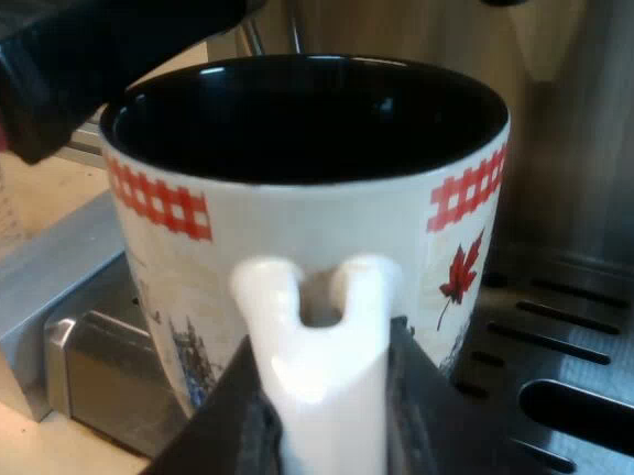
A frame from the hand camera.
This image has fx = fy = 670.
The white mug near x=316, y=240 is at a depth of 5 inches.
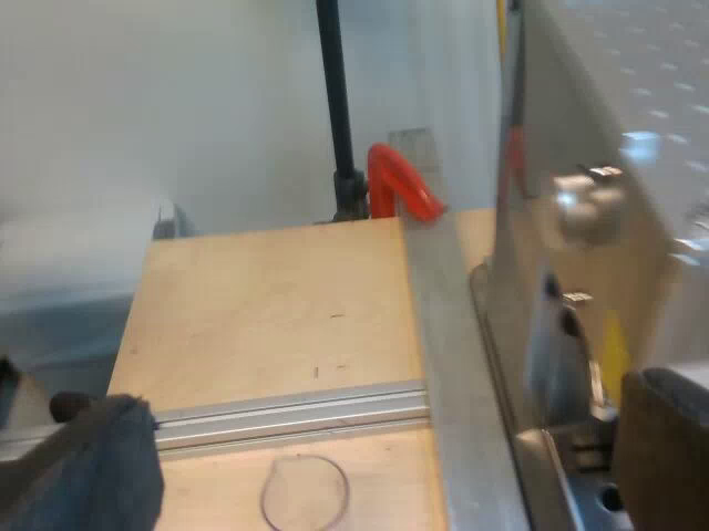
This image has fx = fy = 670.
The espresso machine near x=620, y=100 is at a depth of 12 inches.
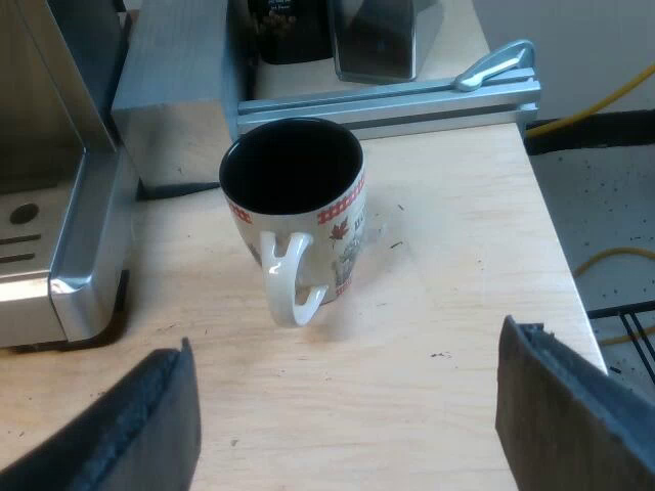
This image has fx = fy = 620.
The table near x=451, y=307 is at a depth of 16 inches.
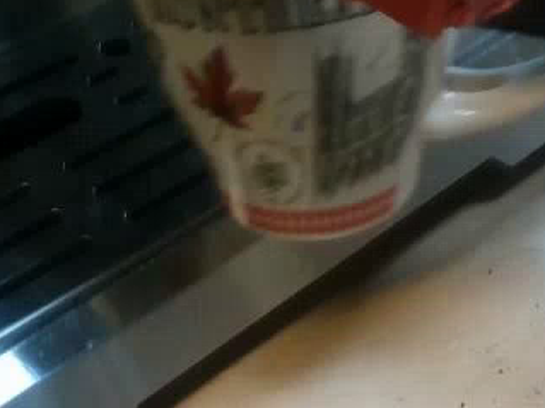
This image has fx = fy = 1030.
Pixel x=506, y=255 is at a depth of 14 inches.
